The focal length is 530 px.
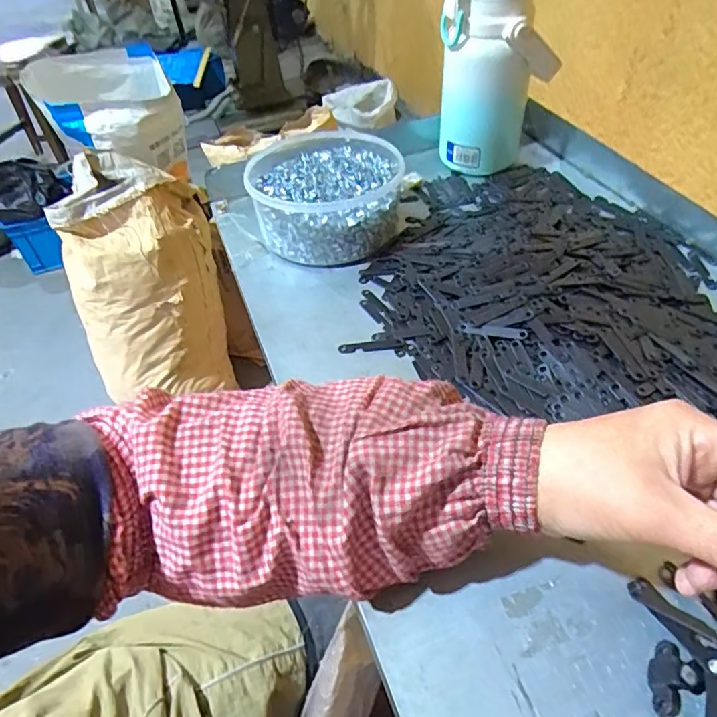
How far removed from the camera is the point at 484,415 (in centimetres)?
27.1

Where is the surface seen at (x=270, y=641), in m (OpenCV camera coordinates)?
(-0.085, 0.273, 0.511)

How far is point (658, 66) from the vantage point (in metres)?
1.270

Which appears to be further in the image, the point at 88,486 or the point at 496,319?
the point at 496,319

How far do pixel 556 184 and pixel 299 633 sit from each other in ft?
1.777

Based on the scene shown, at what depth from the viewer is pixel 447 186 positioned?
60.2cm

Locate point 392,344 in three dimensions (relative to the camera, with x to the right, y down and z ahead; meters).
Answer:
(0.027, -0.011, 0.420)

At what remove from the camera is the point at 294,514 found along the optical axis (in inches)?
10.46

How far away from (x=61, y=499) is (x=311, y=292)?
27.7 cm

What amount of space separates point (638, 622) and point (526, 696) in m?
0.071

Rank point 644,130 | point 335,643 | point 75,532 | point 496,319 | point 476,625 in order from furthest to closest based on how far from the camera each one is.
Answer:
1. point 644,130
2. point 335,643
3. point 496,319
4. point 476,625
5. point 75,532

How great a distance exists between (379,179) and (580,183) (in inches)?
9.18

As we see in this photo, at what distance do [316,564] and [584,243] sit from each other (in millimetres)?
372

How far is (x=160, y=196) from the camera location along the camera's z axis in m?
1.186

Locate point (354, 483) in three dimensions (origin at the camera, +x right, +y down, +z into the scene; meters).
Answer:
(-0.002, 0.058, 0.245)

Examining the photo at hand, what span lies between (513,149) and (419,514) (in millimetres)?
492

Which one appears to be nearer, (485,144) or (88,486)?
(88,486)

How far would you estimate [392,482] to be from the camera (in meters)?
0.245

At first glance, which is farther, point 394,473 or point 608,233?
point 608,233

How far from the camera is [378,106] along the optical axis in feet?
7.828

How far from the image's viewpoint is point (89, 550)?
0.830ft

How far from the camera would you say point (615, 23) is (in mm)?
1376

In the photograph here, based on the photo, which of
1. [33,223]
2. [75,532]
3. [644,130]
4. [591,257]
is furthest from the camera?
[33,223]
